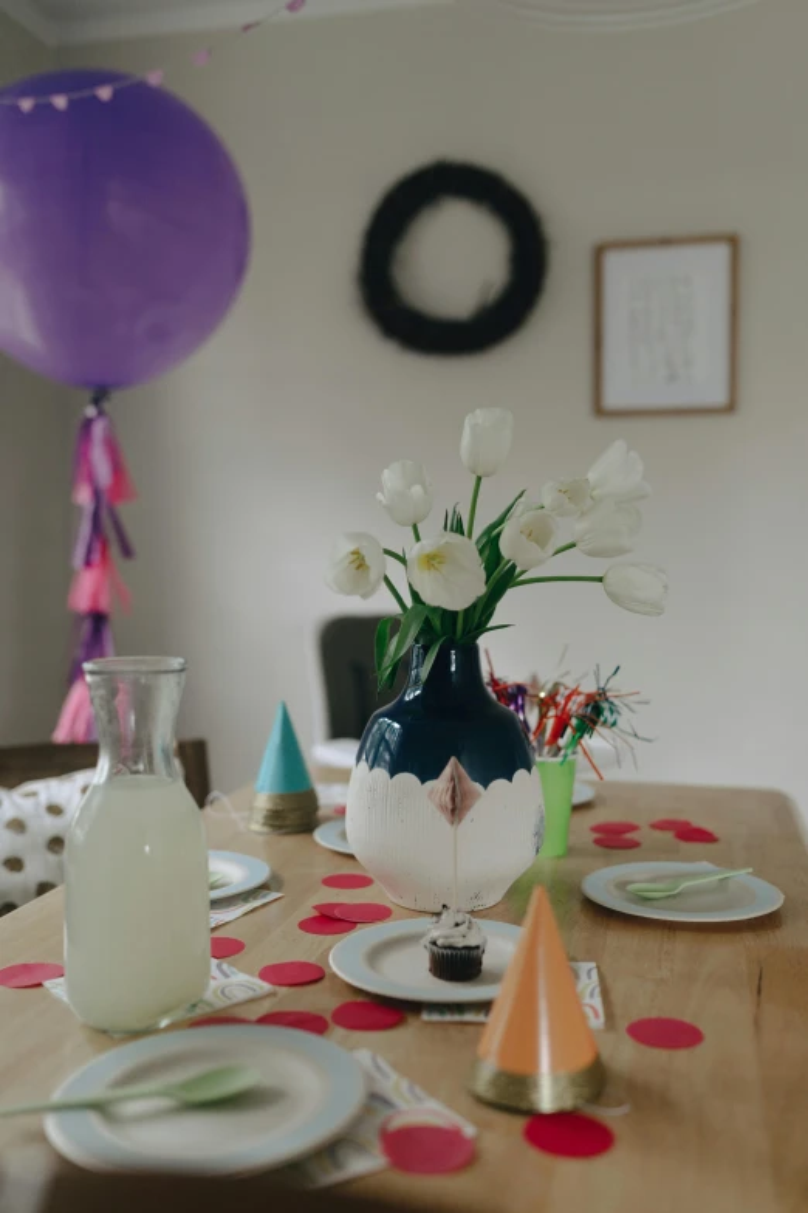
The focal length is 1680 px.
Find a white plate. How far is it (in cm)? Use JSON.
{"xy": [212, 1133], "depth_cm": 109.0}
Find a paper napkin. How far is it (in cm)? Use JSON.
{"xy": [209, 1004], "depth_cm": 130.9}
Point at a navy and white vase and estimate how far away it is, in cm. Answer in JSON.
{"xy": [445, 790], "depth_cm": 145.1}
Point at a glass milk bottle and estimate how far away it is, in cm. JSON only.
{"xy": [136, 859], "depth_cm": 126.2}
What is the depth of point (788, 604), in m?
3.419
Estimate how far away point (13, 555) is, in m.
3.645
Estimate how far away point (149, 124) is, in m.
2.221
